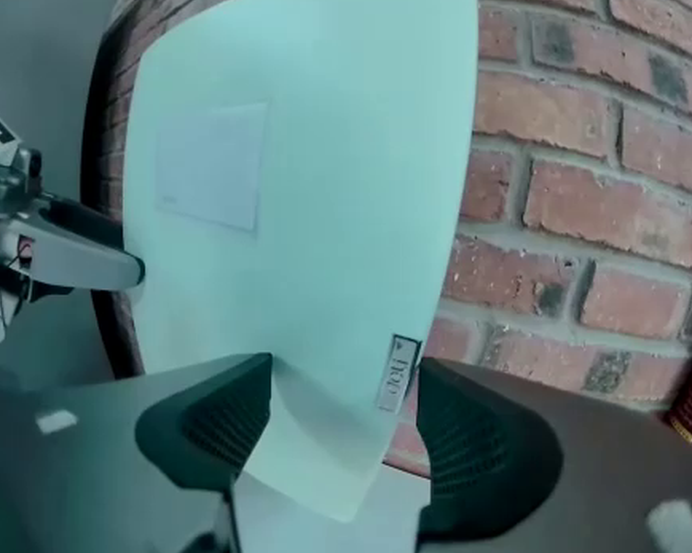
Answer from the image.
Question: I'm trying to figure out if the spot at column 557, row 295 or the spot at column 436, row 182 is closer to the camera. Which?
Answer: the spot at column 436, row 182

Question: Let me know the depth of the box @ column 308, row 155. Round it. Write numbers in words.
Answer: eight centimetres

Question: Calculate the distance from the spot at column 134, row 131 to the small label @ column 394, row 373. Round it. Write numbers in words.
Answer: twenty centimetres

